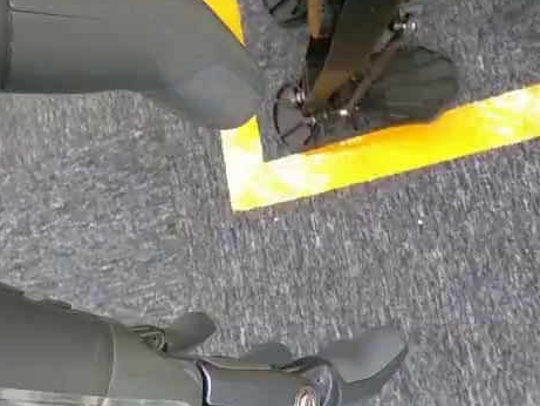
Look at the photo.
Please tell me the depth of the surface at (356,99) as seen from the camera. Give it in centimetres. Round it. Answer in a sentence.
Relative to the camera, the surface at (356,99) sits at a depth of 57cm.

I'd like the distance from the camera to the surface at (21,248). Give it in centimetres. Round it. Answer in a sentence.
Along the camera's viewing axis, the surface at (21,248) is 87cm out.

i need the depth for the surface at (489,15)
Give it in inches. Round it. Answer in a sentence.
Seen from the camera, the surface at (489,15) lies at a depth of 23in.

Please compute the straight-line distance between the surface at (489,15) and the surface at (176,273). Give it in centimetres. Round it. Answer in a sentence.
The segment joining the surface at (489,15) and the surface at (176,273) has a length of 53cm.

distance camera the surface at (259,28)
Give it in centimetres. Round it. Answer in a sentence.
Looking through the camera, the surface at (259,28) is about 72cm away.

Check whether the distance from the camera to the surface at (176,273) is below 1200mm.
Yes

